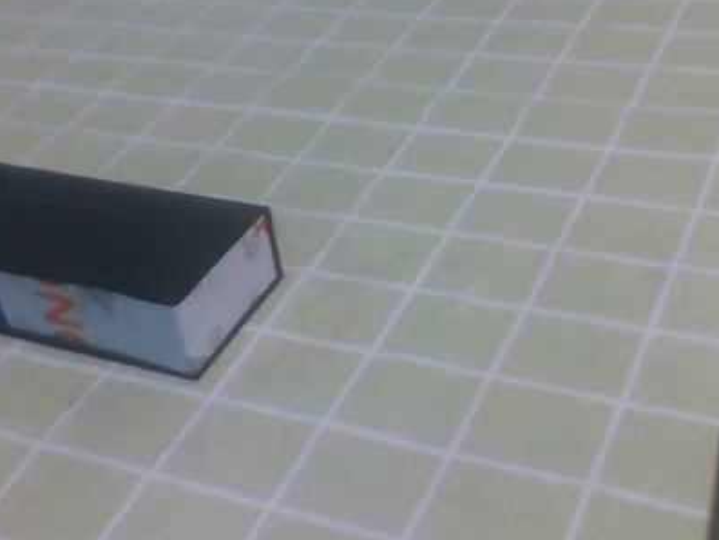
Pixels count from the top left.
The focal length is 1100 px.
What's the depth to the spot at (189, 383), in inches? 17.6 in
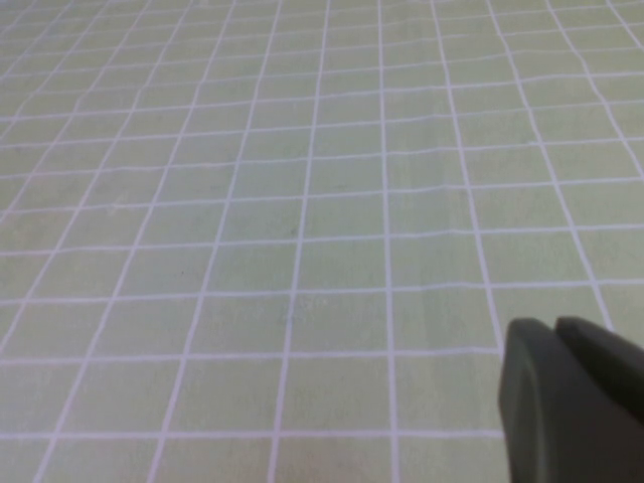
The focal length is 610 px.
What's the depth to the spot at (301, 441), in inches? 10.6 in
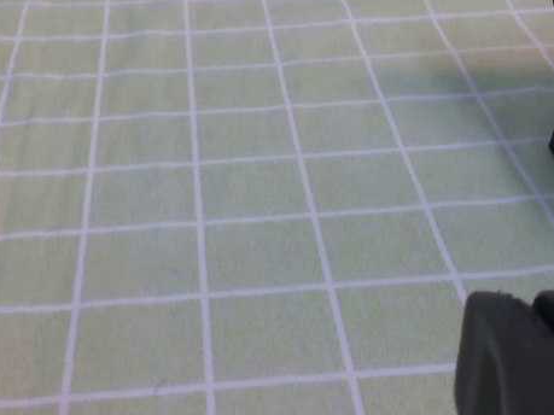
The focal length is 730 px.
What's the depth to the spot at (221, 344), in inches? 10.8 in
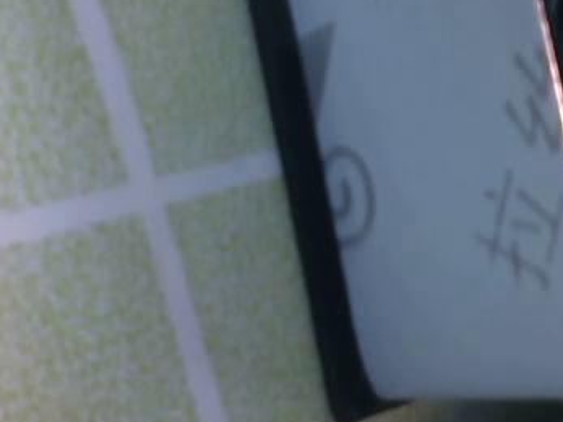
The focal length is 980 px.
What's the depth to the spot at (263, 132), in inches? 4.8 in
